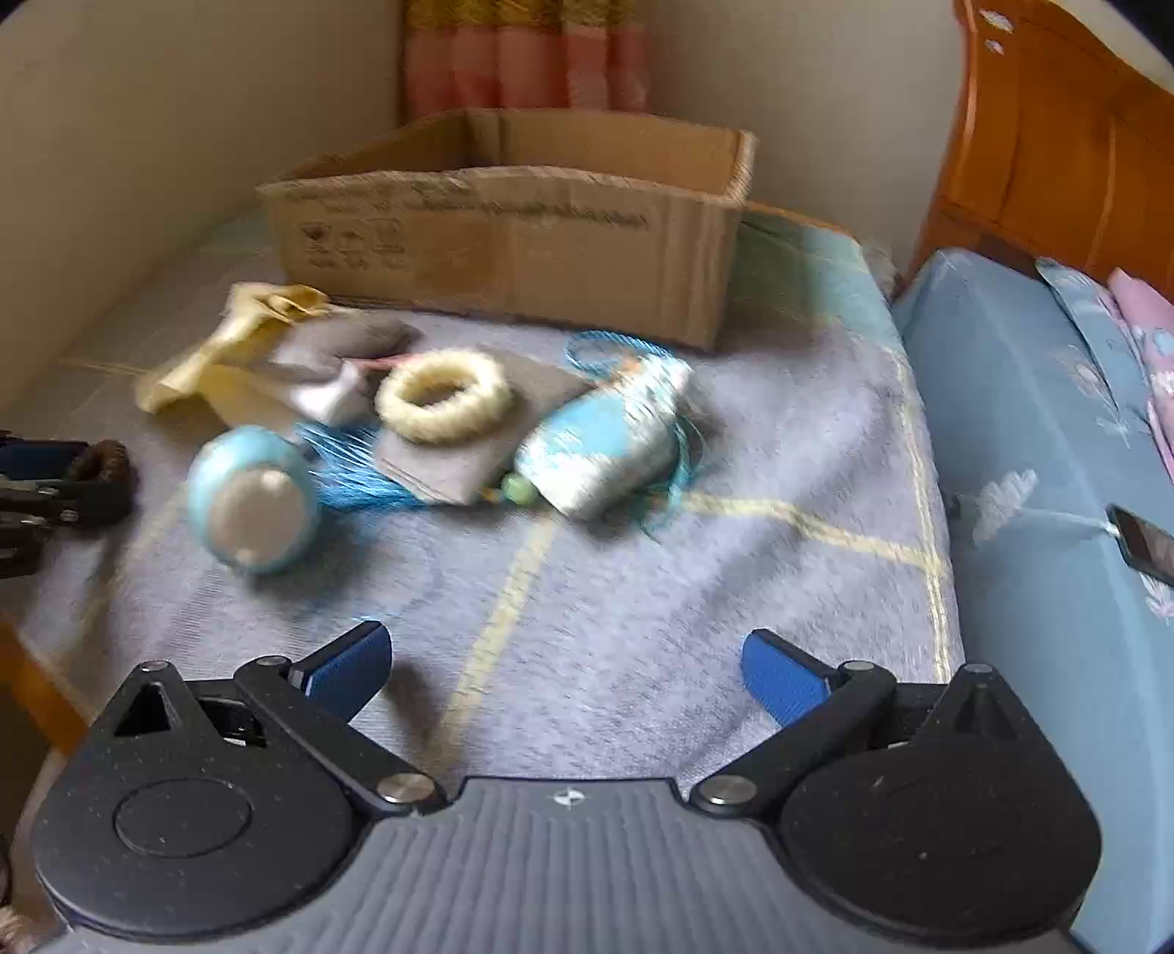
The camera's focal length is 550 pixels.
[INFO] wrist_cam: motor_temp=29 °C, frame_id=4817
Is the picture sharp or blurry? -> Somewhat blurry, especially among the items
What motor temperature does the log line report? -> The log line reports a motor temperature of 29 °C.
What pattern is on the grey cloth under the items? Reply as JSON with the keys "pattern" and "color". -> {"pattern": "crossing lines", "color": "yellow"}
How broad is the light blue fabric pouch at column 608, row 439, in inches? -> 1.6 inches
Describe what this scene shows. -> A gripper with two black fingers and blue pads faces a surface covered by a grey cloth with yellow lines. A small pile of items, including a cream ring-shaped hair tie, a pale blue and white pouch and some blue strands, lies in front of an open cardboard box. On the right is a bed with blue bedding and an orange-brown wooden headboard.
